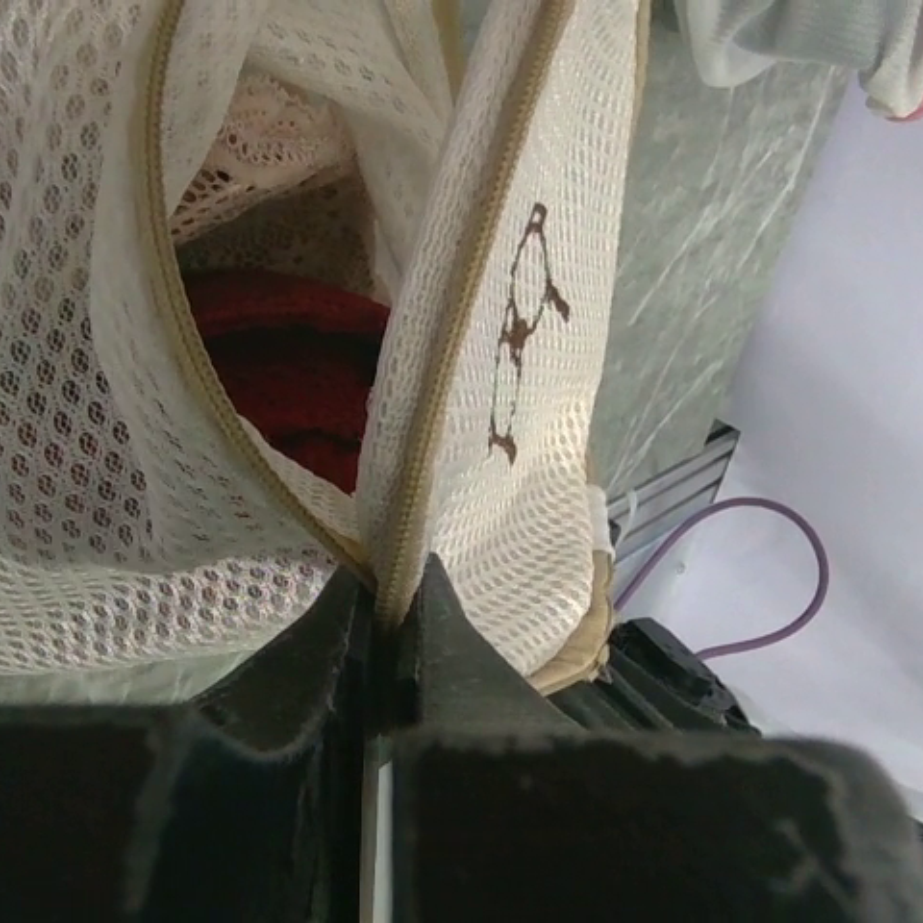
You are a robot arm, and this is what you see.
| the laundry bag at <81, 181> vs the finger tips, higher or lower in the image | higher |
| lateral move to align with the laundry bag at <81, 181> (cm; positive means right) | -4.8 |
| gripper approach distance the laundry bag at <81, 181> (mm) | 32 |
